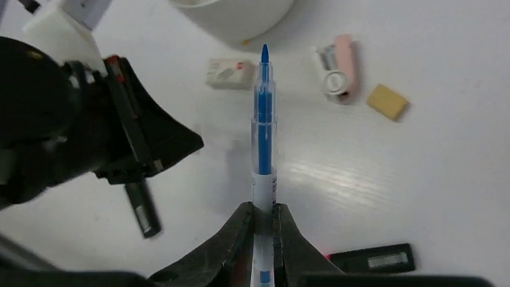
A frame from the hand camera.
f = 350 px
Q1. What's the camera's distance to the light-blue pen?
A) 68 mm B) 124 mm C) 38 mm D) 21 mm
A1. B

Q2. What's the z-distance of the beige eraser from the camera?
A) 187 mm B) 333 mm
A2. B

Q3. the beige eraser, width
A) 55 mm B) 35 mm C) 22 mm D) 87 mm
A3. C

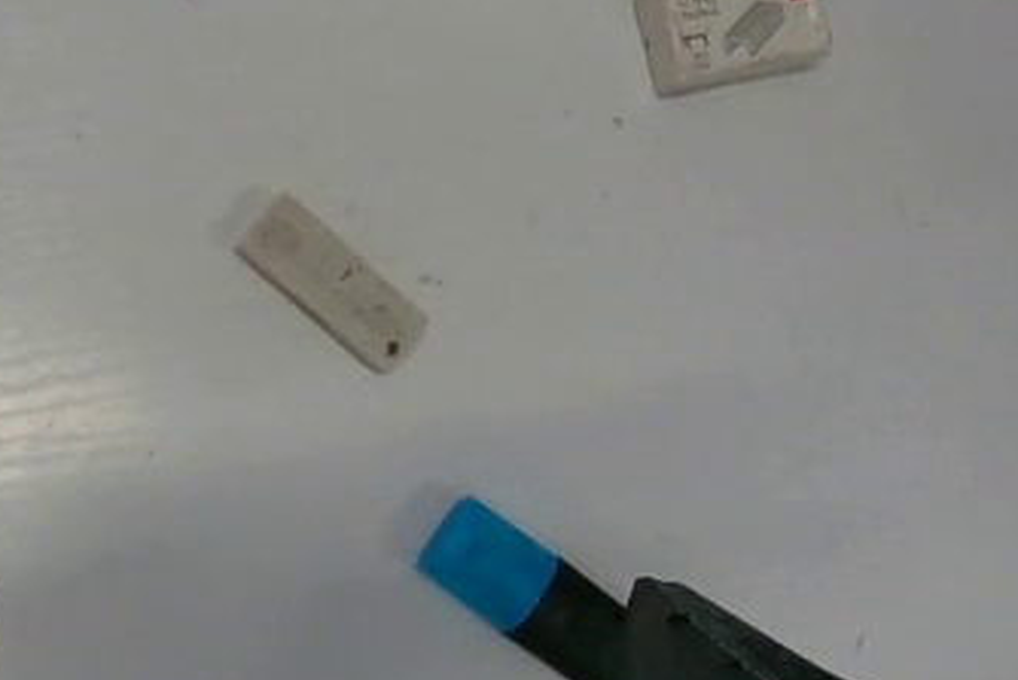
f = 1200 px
Q4. What's the camera's distance to the beige eraser @ column 288, row 245?
A) 497 mm B) 327 mm
A4. B

